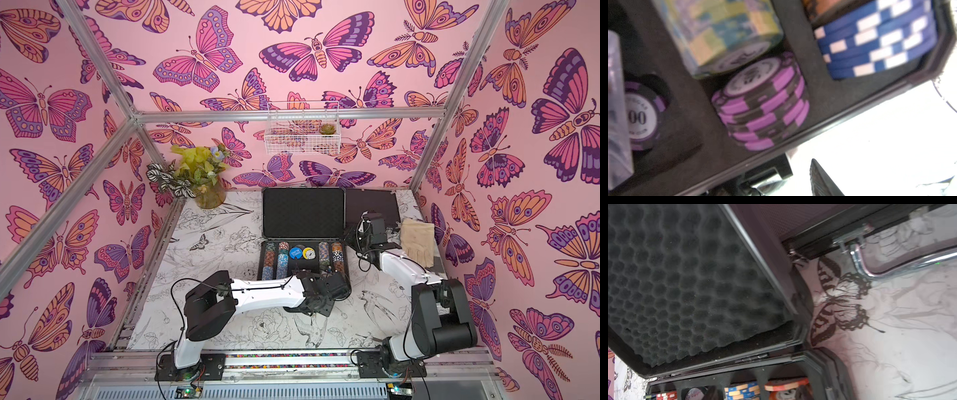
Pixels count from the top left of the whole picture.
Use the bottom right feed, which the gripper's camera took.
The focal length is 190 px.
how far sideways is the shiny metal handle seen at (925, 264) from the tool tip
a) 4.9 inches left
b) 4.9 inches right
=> b
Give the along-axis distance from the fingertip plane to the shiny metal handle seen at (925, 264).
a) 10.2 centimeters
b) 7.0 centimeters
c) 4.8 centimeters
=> b
